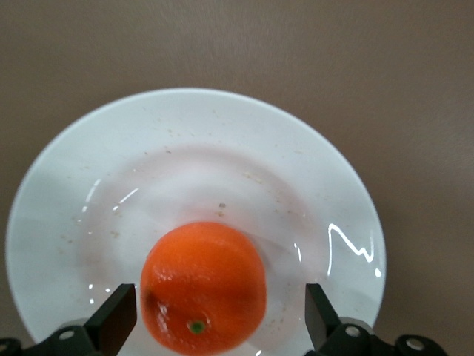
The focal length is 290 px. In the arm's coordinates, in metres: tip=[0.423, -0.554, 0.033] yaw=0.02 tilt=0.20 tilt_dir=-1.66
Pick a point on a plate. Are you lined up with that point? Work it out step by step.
Plate: pixel (67, 193)
Where the gripper would land: (221, 289)
Gap right in the image: about -0.093 m
Gap up in the image: about 0.052 m
Image right, in the arm's axes = (cos(yaw), sin(yaw)) = (cos(0.02), sin(0.02)) = (1.000, 0.020)
Image up, in the arm's axes = (-sin(yaw), cos(yaw)) = (-0.020, 1.000)
Move = gap right * image right + gap up * image up = -0.093 * (1.000, 0.020) + 0.052 * (-0.020, 1.000) = (-0.094, 0.050) m
Target = tip + move = (0.423, -0.554) + (-0.094, 0.050) = (0.329, -0.504) m
Distance to move = sqrt((-0.094)^2 + 0.050^2) = 0.106 m
Lined up (within 0.02 m)? 0.106 >= 0.02, so no
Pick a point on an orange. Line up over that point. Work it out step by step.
Orange: pixel (204, 285)
Where the gripper would land: (221, 289)
Gap right in the image: about -0.007 m
Gap up in the image: about 0.014 m
Image right, in the arm's axes = (cos(yaw), sin(yaw)) = (cos(0.02), sin(0.02)) = (1.000, 0.020)
Image up, in the arm's axes = (-sin(yaw), cos(yaw)) = (-0.020, 1.000)
Move = gap right * image right + gap up * image up = -0.007 * (1.000, 0.020) + 0.014 * (-0.020, 1.000) = (-0.007, 0.014) m
Target = tip + move = (0.423, -0.554) + (-0.007, 0.014) = (0.416, -0.540) m
Distance to move = sqrt((-0.007)^2 + 0.014^2) = 0.016 m
Lined up already (within 0.02 m)? 0.016 < 0.02, so yes
